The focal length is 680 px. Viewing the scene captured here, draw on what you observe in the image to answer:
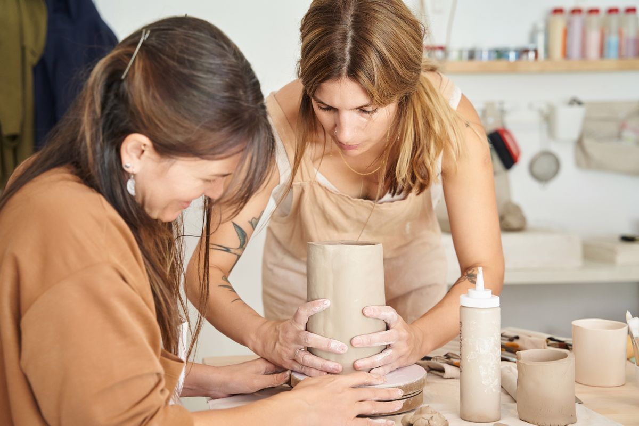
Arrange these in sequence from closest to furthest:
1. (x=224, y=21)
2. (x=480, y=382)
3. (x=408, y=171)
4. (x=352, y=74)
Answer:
1. (x=480, y=382)
2. (x=352, y=74)
3. (x=408, y=171)
4. (x=224, y=21)

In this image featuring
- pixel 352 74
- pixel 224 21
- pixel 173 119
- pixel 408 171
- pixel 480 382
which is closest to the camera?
pixel 173 119

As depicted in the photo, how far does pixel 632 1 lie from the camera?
3.19m

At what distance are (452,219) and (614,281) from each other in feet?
6.70

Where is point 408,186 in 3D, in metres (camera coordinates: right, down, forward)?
(0.20, -0.06, 1.55)

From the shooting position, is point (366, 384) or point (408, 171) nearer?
point (366, 384)

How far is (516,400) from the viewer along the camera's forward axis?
1.07 m

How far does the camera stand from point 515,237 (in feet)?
8.95

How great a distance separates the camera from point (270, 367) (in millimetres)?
1265

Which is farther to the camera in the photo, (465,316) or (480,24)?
(480,24)

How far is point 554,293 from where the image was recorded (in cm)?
328

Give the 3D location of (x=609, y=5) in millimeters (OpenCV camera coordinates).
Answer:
(1359, -973, 3203)

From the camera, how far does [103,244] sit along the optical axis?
0.80 metres

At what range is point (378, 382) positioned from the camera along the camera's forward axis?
43.9 inches

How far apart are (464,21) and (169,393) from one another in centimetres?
267

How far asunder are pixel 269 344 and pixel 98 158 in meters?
0.57

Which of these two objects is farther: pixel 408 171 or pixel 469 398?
pixel 408 171

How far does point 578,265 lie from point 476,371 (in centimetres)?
188

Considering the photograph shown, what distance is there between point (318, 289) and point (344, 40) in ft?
1.50

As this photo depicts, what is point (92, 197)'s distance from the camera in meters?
0.83

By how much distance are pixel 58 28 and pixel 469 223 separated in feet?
6.41

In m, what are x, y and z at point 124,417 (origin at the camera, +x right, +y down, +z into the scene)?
(-0.22, 0.23, 0.78)

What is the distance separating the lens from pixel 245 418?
935mm
